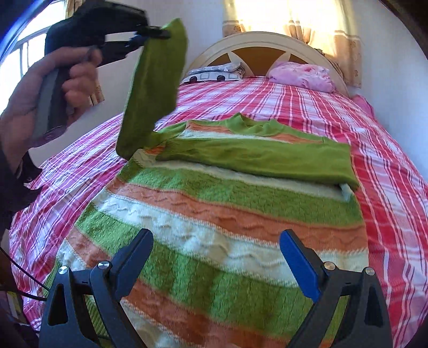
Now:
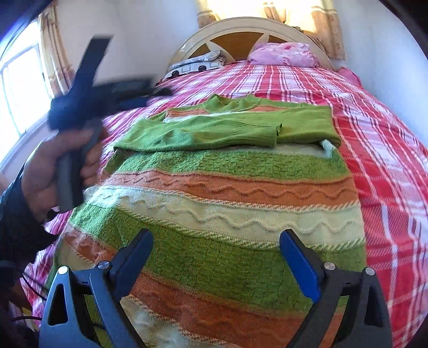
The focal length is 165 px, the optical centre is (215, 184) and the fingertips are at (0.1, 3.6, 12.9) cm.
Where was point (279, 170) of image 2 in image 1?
[304, 212]
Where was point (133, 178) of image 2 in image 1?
[154, 195]
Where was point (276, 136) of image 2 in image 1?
[301, 173]
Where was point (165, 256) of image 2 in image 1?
[196, 287]
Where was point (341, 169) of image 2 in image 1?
[357, 216]
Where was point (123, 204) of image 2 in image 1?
[145, 225]
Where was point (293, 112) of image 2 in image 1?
[316, 148]
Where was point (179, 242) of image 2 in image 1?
[209, 276]
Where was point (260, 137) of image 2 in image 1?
[286, 172]
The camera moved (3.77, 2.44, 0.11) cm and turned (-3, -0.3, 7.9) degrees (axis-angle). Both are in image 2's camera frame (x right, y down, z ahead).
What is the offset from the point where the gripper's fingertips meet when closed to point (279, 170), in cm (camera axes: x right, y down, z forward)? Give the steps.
In image 1: (304, 212)
Lens distortion: too large to triangulate
Estimated depth ~ 16.9 cm
Right of the camera ~ 6.9 cm
Down from the camera ~ -1.5 cm
Offset = (right, down, depth) - fingertips = (6.9, -1.5, 16.9) - (0.1, 3.6, 12.9) = (6.8, -5.1, 4.0) cm
Between the fingers? no
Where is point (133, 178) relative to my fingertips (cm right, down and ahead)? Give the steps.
In image 1: (154, 195)
Lens distortion: too large to triangulate
Estimated depth ~ 22.0 cm
Right of the camera ~ -12.0 cm
Down from the camera ~ -0.9 cm
Offset = (right, down, depth) - fingertips = (-12.0, -0.9, 22.0) - (0.1, 3.6, 12.9) = (-12.1, -4.5, 9.1) cm
Between the fingers? no
